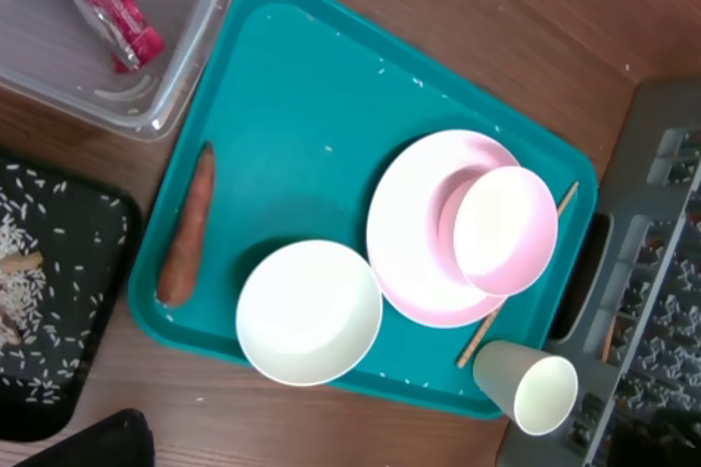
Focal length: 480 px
1. For a straight-on approach to the teal tray located at (323, 95), what lateral and vertical repositioning does the gripper need first?
Left by 4.9 cm, up by 2.6 cm
2. Do you know how far the fingertips are from the white bowl located at (310, 308)?
About 31.8 cm
3. How deep is the teal tray located at (323, 95) relative to the fingertips, in the gripper's pointing direction?
About 35.2 cm
